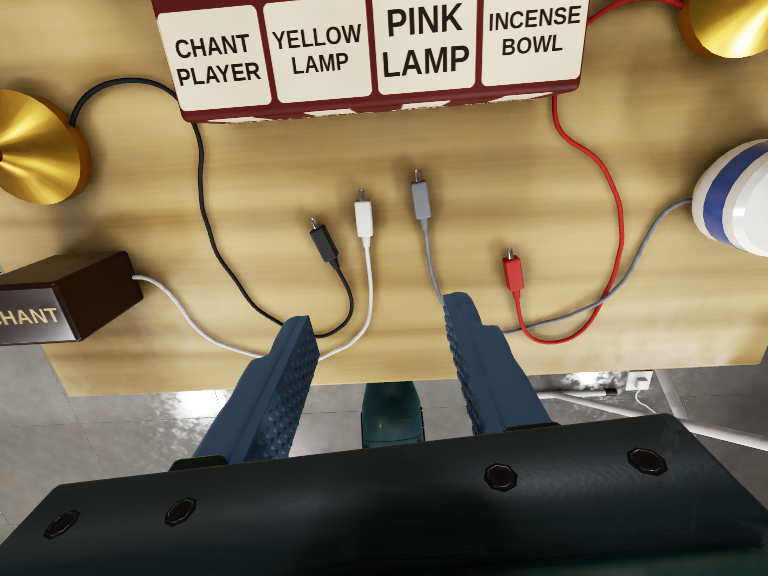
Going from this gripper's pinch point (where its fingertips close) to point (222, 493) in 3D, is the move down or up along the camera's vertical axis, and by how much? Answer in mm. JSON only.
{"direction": "down", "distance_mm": 18}

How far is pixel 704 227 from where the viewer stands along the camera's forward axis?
29.0 cm

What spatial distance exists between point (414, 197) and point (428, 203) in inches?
0.49

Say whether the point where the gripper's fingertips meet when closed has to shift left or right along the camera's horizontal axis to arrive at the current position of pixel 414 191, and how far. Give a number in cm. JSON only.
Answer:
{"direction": "right", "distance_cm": 2.7}

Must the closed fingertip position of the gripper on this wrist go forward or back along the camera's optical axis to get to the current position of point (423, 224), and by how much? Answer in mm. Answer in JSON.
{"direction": "forward", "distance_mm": 155}

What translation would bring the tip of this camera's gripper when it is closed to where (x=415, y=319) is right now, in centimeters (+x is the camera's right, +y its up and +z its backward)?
(3.3, -1.5, -20.2)

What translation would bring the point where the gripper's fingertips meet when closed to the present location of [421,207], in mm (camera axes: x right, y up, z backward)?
(33, 81, -146)

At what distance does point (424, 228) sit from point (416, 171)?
4.7 centimetres

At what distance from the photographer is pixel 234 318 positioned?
0.36m

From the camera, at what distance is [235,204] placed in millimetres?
312

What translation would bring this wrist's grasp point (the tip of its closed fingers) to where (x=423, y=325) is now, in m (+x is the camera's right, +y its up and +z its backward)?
(0.041, -0.021, -0.204)

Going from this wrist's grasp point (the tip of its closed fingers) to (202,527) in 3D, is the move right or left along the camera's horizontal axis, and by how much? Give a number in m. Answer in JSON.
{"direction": "left", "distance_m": 0.025}

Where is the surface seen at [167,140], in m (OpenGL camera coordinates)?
(-0.174, 0.118, -0.293)

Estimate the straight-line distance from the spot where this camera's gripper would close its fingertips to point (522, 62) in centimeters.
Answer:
17.4

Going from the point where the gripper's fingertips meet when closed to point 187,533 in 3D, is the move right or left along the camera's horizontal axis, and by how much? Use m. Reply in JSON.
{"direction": "left", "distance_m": 0.027}

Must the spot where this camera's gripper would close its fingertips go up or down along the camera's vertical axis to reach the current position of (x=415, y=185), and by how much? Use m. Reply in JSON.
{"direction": "up", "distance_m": 0.097}

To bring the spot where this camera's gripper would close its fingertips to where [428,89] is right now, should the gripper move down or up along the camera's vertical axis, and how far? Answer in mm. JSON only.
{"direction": "up", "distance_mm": 132}

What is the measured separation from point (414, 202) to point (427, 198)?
0.01 m

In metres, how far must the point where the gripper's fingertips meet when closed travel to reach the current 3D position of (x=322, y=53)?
0.16

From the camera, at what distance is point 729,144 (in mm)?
287
